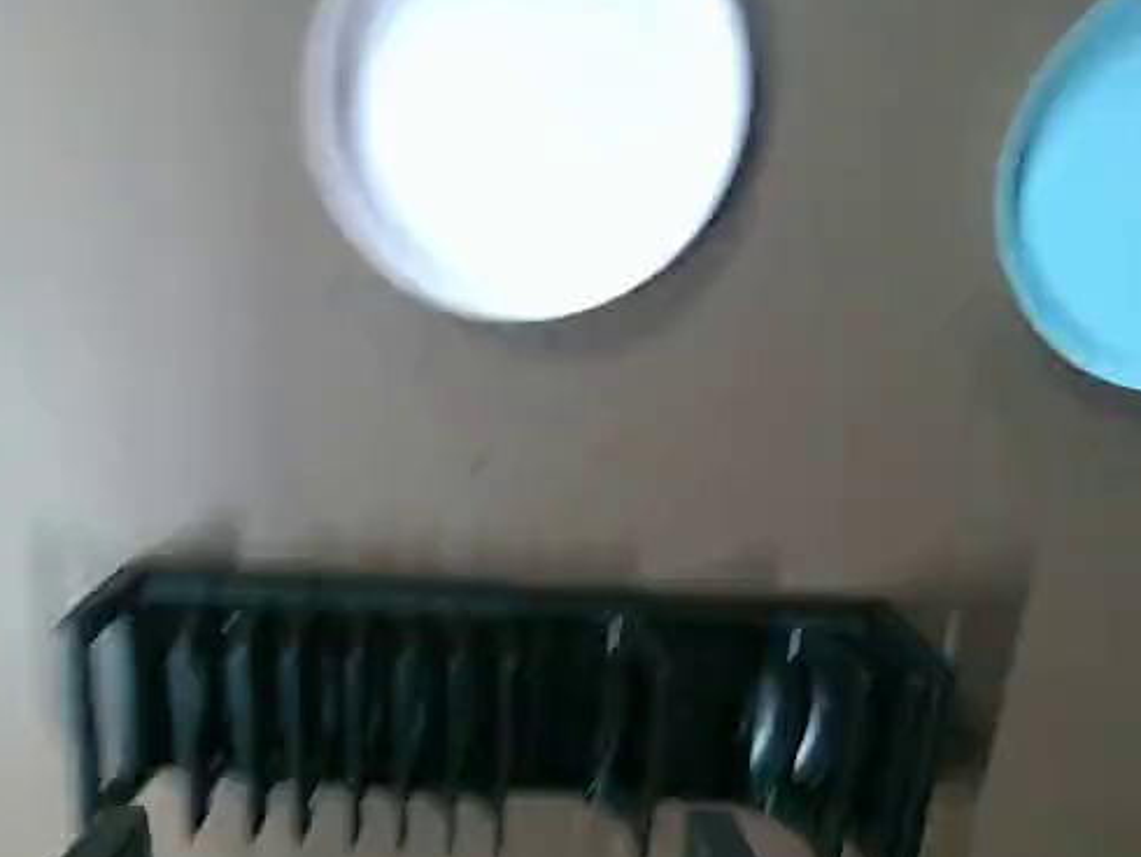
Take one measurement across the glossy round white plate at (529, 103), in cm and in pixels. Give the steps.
Physical size ≈ 19.8 cm
Edge pixels: (306, 130), (746, 130)
Size in pixels = 746 - 306 = 440 px
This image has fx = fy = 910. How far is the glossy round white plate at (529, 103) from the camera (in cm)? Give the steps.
Distance from the camera = focal length * physical size / size in pixels = 910 * 19.8 / 440 = 41.0 cm
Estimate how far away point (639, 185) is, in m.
0.410
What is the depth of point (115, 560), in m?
0.476
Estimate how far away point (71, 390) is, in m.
0.452
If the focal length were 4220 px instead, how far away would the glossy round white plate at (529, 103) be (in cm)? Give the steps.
Distance from the camera = focal length * physical size / size in pixels = 4220 * 19.8 / 440 = 189.9 cm
